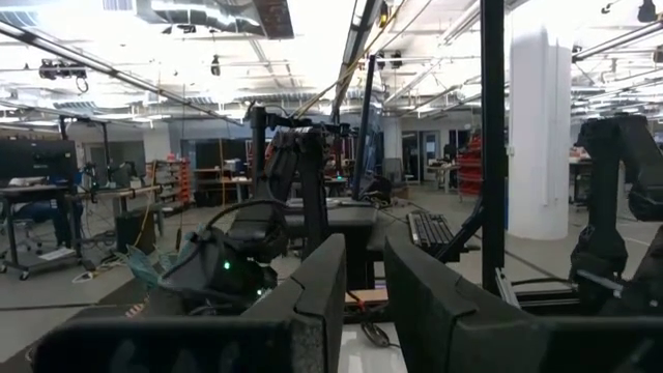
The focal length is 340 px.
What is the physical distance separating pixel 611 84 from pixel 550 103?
82.68 inches

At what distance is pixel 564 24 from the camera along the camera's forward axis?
318.2 cm

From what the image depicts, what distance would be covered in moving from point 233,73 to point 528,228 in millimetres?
4206

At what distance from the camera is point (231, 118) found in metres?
5.069

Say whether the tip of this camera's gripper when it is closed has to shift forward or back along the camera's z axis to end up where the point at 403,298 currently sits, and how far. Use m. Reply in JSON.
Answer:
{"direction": "back", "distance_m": 0.028}

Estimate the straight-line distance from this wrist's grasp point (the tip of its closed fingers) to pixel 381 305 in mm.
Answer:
675

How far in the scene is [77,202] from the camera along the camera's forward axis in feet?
12.112

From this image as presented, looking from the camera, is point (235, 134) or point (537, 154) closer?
point (537, 154)

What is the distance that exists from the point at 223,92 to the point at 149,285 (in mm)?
4663

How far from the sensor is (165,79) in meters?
4.601

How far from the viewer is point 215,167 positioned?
5077 mm

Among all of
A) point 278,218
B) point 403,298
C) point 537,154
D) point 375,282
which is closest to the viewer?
point 403,298

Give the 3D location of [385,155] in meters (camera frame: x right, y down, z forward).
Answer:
(0.785, -0.516, 5.126)

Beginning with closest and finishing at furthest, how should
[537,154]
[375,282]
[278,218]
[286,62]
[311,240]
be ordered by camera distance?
[278,218], [311,240], [375,282], [537,154], [286,62]

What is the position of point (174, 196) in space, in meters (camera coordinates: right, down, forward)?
(-2.327, 0.095, 4.865)

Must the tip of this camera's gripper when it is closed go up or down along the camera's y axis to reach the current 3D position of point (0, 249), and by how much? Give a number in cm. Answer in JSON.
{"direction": "down", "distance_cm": 62.5}

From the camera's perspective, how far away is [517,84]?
3.379m

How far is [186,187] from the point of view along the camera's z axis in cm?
495.5

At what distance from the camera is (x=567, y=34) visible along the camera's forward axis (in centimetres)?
322.0

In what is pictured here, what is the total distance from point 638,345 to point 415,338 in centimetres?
4.4

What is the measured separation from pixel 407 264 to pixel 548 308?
793mm

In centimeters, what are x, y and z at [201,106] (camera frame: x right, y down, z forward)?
(-196.1, -123.3, 493.2)

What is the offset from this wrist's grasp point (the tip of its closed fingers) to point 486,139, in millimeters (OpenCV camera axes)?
(290, -119, 549)

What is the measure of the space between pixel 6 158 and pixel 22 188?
31.7 centimetres

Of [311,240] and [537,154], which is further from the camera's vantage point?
[537,154]

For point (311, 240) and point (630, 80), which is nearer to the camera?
point (311, 240)

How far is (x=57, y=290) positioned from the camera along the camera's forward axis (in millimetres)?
3059
